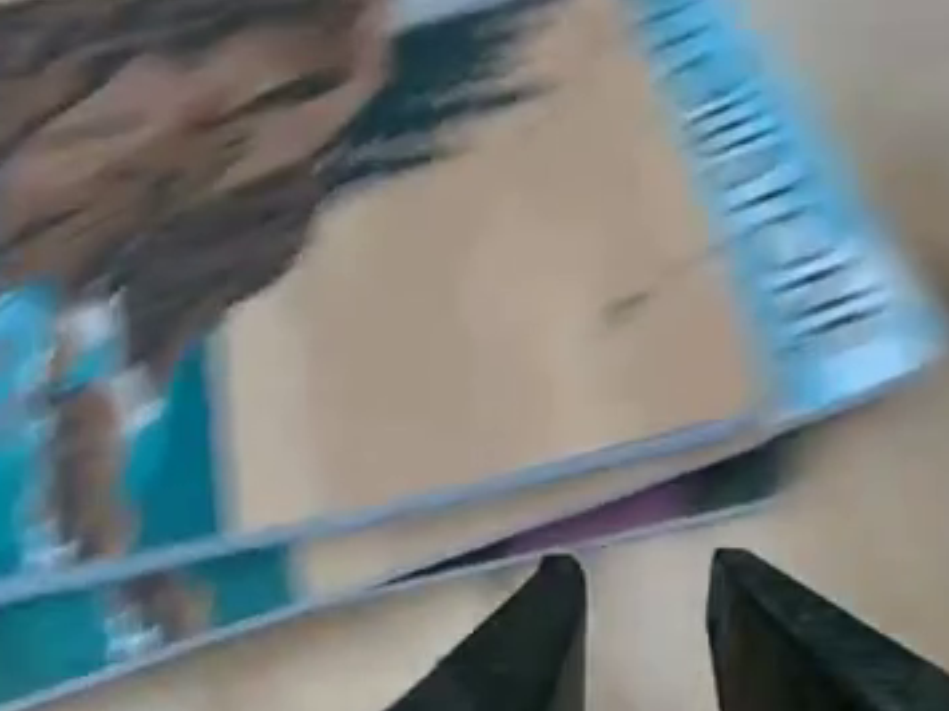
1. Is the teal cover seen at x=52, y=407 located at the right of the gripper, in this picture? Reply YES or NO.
NO
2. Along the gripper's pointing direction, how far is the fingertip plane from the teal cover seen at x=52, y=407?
About 6.3 cm
